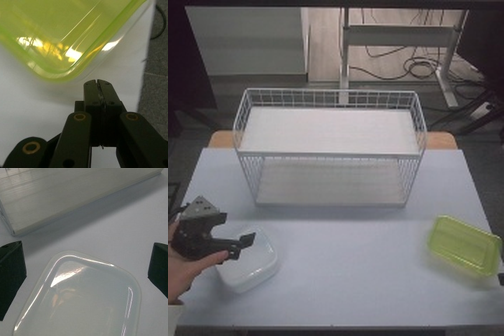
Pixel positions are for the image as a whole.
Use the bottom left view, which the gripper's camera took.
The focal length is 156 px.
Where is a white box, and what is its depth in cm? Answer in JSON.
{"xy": [82, 300], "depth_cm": 22.5}
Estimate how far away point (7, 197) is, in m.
0.291
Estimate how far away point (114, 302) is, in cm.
22.9
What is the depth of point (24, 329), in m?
0.200
